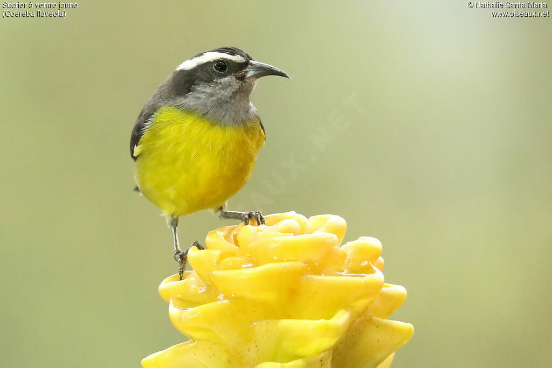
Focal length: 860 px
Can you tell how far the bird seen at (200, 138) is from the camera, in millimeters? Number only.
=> 242
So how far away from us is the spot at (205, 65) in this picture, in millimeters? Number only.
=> 247
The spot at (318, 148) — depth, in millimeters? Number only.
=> 326
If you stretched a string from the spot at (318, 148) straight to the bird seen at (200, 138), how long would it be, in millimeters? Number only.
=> 92
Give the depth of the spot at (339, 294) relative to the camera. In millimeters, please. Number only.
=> 158
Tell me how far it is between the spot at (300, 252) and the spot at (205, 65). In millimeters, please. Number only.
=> 103
